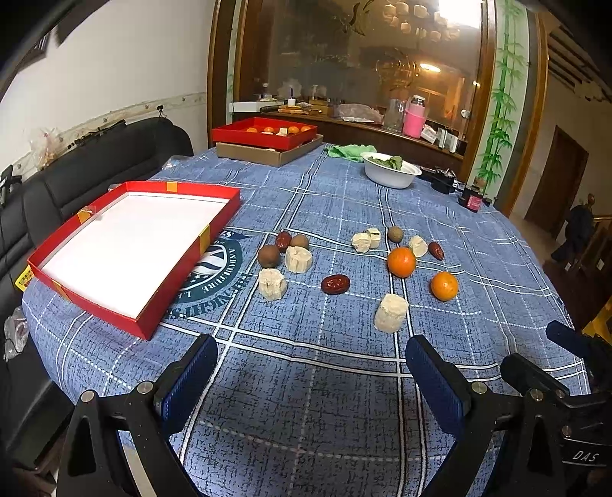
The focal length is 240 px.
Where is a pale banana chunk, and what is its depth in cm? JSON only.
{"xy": [389, 316], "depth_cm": 19.1}
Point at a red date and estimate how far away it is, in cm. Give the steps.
Position in the image: (336, 283)
Opposite edges: (321, 287), (350, 282)
Size in pixels = sqrt((350 - 321)**2 + (287 - 282)**2) = 29 px
True size ~ 2.9 cm
Distance from the camera = focal length * true size / size in pixels = 240 * 2.9 / 29 = 24.0 cm
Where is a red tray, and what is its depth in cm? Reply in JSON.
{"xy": [232, 133], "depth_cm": 52.0}
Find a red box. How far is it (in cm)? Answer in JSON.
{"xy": [130, 213], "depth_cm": 30.0}
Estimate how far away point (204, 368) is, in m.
0.09
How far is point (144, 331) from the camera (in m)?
0.16
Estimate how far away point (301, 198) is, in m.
0.39
